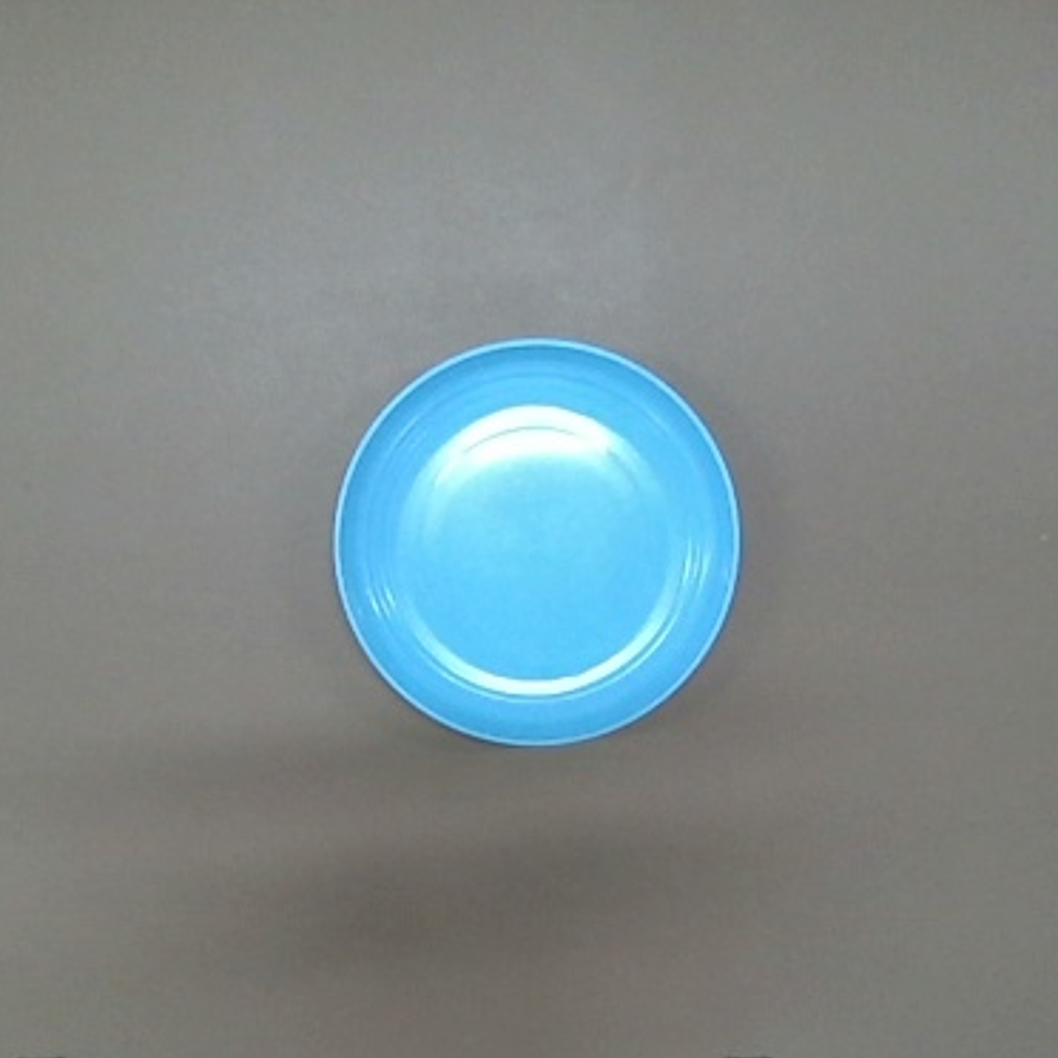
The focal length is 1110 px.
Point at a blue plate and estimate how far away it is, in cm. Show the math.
Pixel: (538, 513)
Opposite edges: (337, 543), (738, 543)
Size in the image = 738 - 337 = 401 px
Actual size ≈ 19.6 cm
Depth = focal length * actual size / size in the image = 1110 * 19.6 / 401 = 54.3 cm
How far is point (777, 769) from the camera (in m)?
0.580
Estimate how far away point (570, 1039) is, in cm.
60.2
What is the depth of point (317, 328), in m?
0.542
